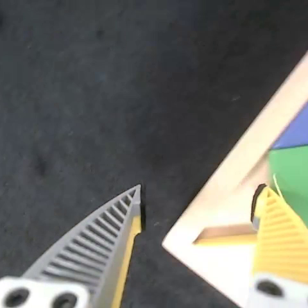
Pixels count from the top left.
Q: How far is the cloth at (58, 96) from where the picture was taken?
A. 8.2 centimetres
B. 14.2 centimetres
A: B
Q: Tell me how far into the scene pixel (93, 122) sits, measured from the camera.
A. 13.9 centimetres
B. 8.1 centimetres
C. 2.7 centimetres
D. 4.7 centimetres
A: A
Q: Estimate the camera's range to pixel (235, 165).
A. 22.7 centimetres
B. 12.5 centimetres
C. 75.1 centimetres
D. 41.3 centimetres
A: B
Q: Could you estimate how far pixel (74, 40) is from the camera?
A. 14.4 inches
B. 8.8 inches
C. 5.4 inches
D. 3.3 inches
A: C
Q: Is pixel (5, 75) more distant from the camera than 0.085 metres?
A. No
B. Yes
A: B
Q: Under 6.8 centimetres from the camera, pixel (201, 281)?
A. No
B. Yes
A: A
